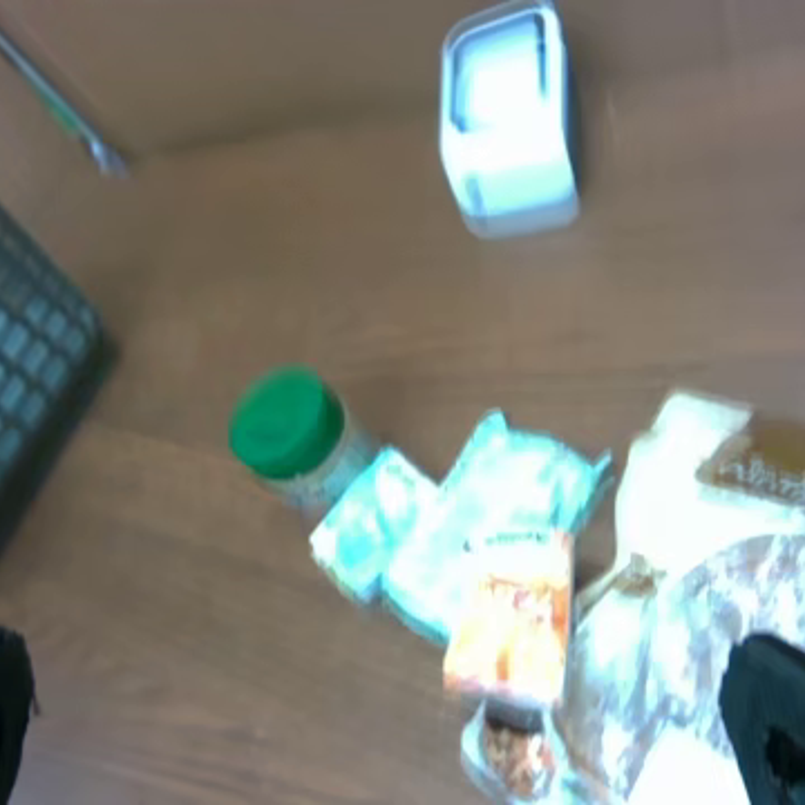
Q: Find the true width of the jar.
A: 8.2 cm
Q: What's the distance from my viewpoint to the jar?
A: 39.8 cm
